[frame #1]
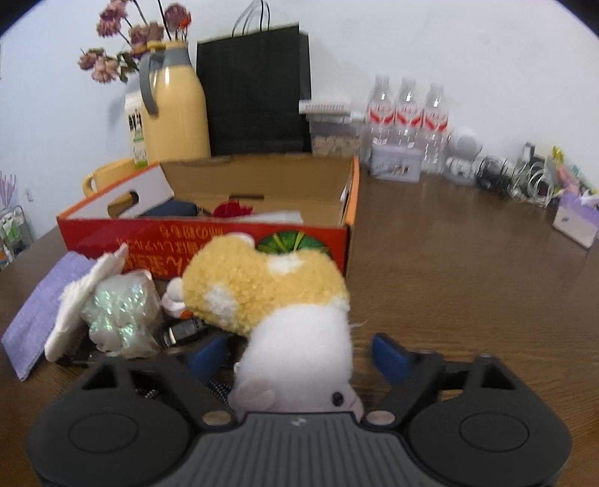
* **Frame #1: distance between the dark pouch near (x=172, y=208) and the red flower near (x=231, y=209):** 3.6 inches
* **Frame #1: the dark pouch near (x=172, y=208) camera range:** 12.9 inches
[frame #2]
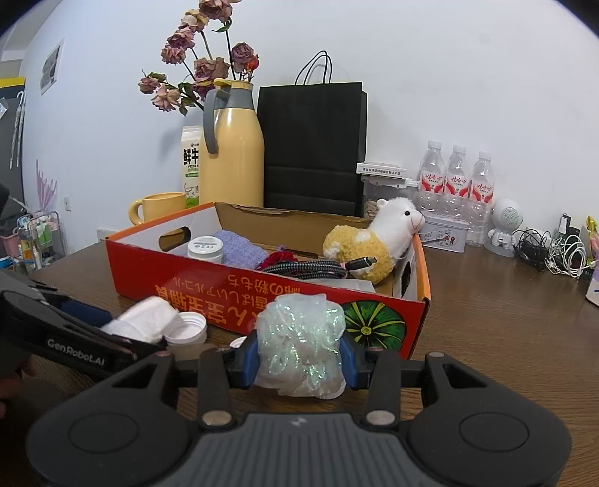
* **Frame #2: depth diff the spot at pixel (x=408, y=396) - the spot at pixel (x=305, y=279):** -2.9 inches
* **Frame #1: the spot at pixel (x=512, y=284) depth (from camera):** 9.2 inches
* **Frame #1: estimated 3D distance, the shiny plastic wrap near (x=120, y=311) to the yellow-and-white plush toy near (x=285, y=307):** 4.4 inches
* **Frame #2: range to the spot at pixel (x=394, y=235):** 12.4 inches
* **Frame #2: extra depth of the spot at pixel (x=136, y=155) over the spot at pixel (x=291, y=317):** 29.5 inches
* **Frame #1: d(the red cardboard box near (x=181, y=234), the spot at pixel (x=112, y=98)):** 34.9 inches
